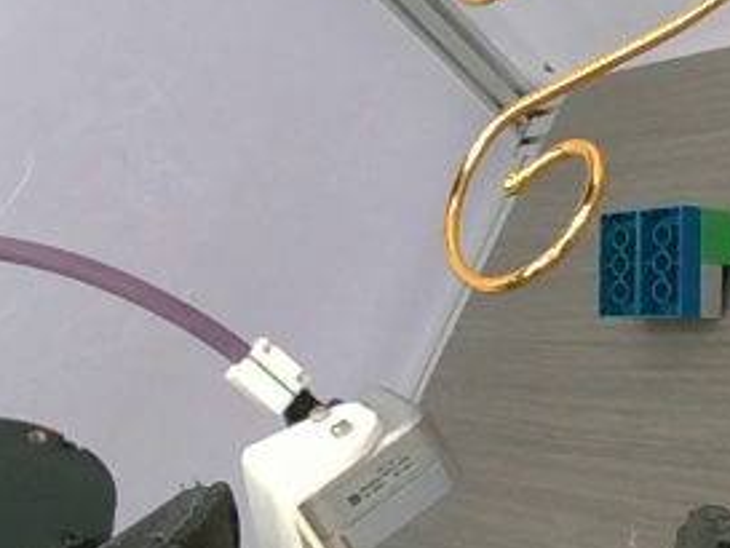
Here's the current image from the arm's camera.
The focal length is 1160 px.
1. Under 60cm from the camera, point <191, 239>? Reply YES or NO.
NO
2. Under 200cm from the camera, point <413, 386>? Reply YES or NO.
YES
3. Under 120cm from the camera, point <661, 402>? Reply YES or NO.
YES
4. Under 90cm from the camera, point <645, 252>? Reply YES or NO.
YES
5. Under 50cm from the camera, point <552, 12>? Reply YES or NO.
NO
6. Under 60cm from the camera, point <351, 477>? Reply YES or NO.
YES
